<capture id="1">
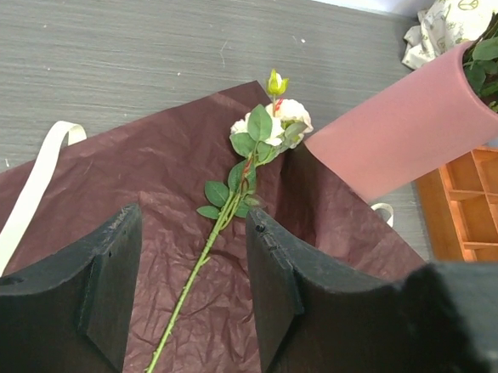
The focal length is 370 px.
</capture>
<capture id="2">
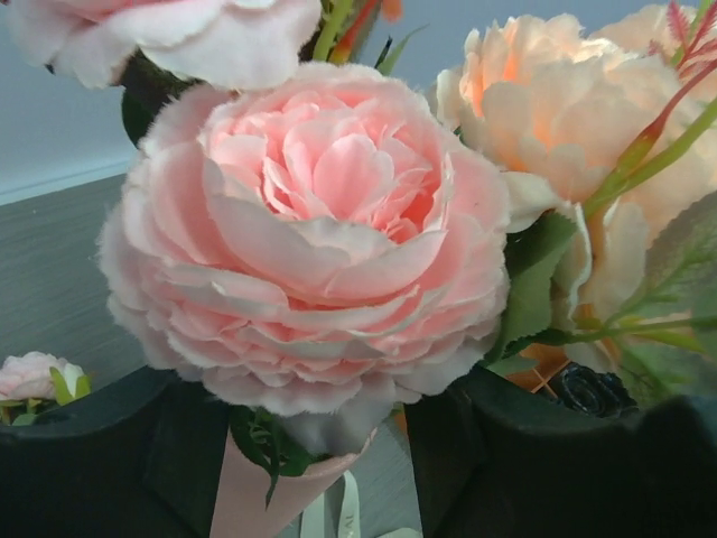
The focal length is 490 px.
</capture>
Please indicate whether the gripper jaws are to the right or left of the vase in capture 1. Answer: Left
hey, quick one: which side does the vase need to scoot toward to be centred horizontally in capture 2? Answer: Right
